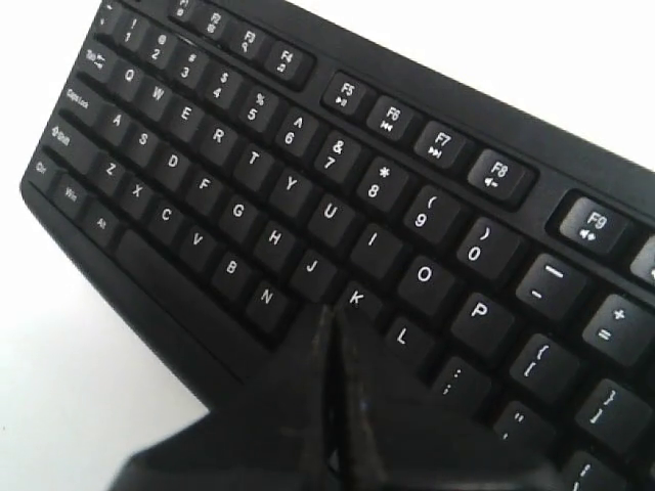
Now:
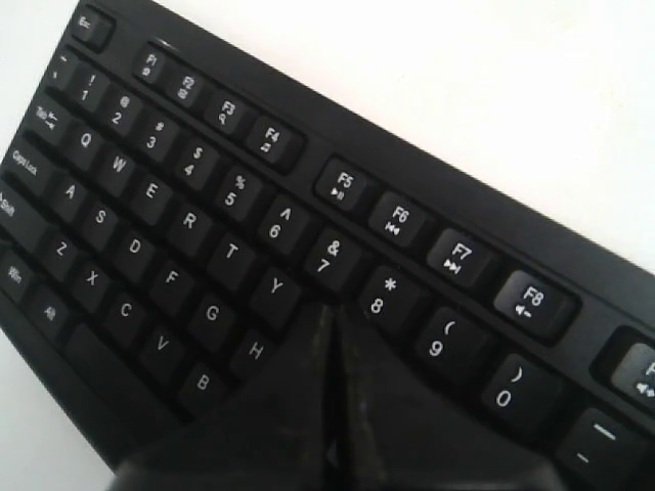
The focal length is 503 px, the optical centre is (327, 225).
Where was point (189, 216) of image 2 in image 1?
[218, 132]
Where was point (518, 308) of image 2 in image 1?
[487, 180]
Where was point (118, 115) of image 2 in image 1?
[156, 51]
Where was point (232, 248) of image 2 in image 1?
[254, 155]
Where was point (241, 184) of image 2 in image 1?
[260, 101]
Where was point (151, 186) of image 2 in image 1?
[186, 109]
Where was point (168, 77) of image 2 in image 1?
[198, 15]
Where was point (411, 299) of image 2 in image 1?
[401, 182]
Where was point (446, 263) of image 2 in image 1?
[430, 150]
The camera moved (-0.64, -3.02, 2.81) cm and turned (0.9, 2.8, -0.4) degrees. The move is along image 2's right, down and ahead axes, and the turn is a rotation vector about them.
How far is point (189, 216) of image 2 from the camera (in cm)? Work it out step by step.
Match in image 1: (218, 132)
Lens distortion: small
With the camera's turn undone = (218, 132) rotated by (-0.9, -2.8, 0.4) degrees = (193, 138)
Disparity in y = 138 − 216 = -78 px
Pixels from centre = 138 − 225 = -87 px
Depth = (focal length × move down − pixels from centre × move ahead) ÷ disparity = (503 × (-3.02) − (-87) × 2.81) ÷ (-78) = (-1519.06 − (-244.47)) ÷ (-78) = -1274.59 ÷ (-78) = 16.3 cm
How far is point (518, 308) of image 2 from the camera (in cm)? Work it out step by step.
Match in image 1: (487, 180)
Lens distortion: small
With the camera's turn undone = (487, 180) rotated by (-0.9, -2.8, 0.4) degrees = (460, 190)
Disparity in y = 190 − 308 = -118 px
Pixels from centre = 190 − 225 = -35 px
Depth = (focal length × move down − pixels from centre × move ahead) ÷ disparity = (503 × (-3.02) − (-35) × 2.81) ÷ (-118) = (-1519.06 − (-98.35)) ÷ (-118) = -1420.71 ÷ (-118) = 12.0 cm
